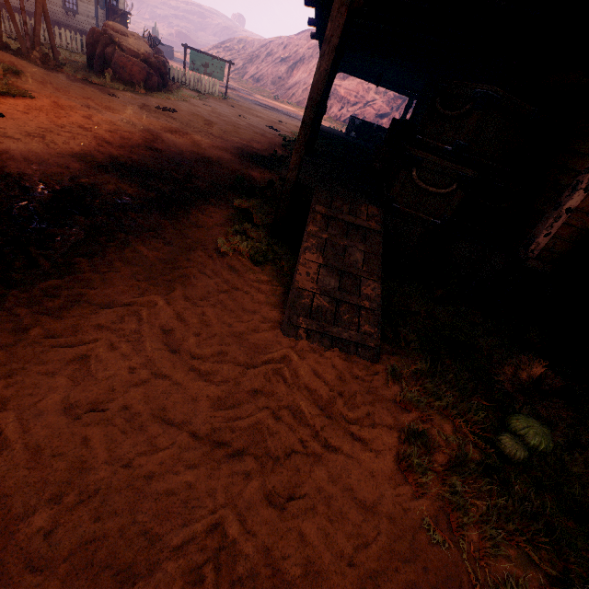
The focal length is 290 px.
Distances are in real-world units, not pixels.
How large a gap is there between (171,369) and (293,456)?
44.6 inches

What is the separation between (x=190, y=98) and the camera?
16.2 meters

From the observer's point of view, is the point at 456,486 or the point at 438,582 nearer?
the point at 438,582

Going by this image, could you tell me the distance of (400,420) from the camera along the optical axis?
2602 mm

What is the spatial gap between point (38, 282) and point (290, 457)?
2662 mm

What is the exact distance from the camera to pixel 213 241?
4.17m

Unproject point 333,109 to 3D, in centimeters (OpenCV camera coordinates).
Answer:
(551, -2613, 4150)

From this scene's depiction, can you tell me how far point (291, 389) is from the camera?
250 centimetres

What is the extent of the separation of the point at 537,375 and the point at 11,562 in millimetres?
4428

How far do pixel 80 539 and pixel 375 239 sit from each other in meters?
3.92

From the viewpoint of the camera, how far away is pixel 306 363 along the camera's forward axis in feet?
9.12

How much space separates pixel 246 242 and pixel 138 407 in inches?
106

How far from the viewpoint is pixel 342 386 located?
8.84ft

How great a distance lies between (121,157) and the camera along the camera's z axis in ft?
19.0

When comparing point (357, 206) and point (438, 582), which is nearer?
point (438, 582)

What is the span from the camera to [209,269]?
3596mm

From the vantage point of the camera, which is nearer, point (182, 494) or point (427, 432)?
point (182, 494)

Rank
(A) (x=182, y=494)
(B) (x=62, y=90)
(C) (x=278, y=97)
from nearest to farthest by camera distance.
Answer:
1. (A) (x=182, y=494)
2. (B) (x=62, y=90)
3. (C) (x=278, y=97)

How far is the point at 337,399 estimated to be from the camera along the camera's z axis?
2549 millimetres

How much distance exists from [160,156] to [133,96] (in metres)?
7.71

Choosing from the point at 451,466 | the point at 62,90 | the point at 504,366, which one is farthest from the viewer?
the point at 62,90

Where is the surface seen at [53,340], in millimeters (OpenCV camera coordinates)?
(-1816, 351, 2223)

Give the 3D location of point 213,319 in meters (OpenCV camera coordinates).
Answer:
(-0.79, 0.25, 2.90)
